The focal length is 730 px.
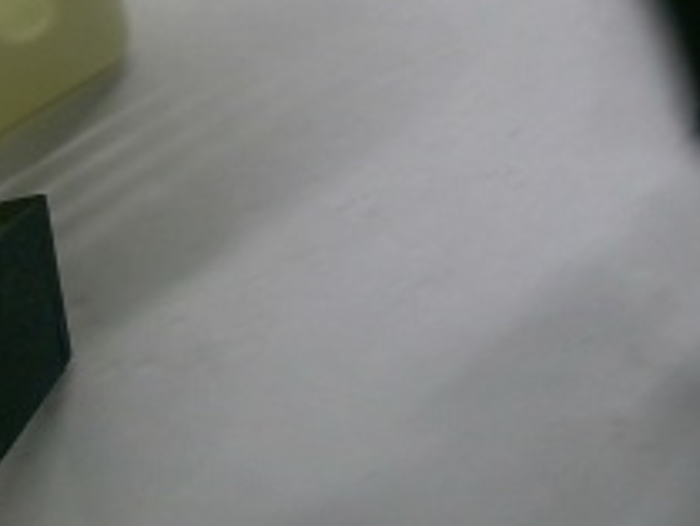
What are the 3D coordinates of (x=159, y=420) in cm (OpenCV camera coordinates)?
(-2.6, 2.1, 9.9)

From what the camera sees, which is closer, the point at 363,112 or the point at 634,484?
the point at 634,484

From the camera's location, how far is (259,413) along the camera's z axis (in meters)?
0.099

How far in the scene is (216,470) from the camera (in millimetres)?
96

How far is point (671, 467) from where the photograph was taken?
3.88 inches

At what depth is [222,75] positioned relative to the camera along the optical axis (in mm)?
119

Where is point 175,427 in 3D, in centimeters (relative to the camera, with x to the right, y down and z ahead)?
(-2.3, 2.2, 9.8)

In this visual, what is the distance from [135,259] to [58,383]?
0.020 meters

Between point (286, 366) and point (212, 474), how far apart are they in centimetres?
1.7

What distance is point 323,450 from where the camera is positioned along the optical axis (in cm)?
9.8

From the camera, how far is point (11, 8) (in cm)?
9.4

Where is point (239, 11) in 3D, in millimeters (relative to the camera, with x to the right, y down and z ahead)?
(-19, -43, 124)

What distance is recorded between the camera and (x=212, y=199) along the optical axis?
11.1 cm

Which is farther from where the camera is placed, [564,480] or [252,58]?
[252,58]

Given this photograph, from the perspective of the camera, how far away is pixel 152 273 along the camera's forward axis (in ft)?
0.349

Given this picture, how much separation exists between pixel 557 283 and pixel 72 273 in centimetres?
7.1

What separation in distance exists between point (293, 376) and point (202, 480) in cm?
1.8

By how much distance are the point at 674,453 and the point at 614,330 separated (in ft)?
0.061

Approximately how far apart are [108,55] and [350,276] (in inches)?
2.04

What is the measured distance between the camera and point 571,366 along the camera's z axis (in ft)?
0.339

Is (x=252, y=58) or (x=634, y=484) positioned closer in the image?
(x=634, y=484)
